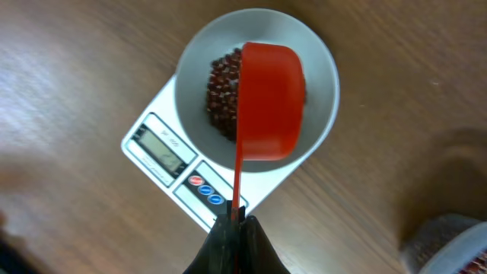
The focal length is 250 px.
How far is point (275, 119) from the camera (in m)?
0.100
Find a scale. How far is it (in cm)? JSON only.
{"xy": [195, 181], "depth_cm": 26.5}
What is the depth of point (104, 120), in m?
0.290
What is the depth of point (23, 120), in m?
0.302
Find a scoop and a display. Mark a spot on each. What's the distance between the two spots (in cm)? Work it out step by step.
Scoop: at (271, 82), depth ≈ 9.9 cm
Display: at (149, 141), depth ≈ 26.6 cm
Gap in the image plane ≈ 11.4 cm
Depth gap = 26.6 - 9.9 = 16.7 cm
Straight-line distance = sqrt(gap in the image plane^2 + depth gap^2) = sqrt(11.4^2 + 16.7^2) = 20.2 cm
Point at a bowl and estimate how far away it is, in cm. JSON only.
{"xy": [253, 25], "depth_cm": 18.9}
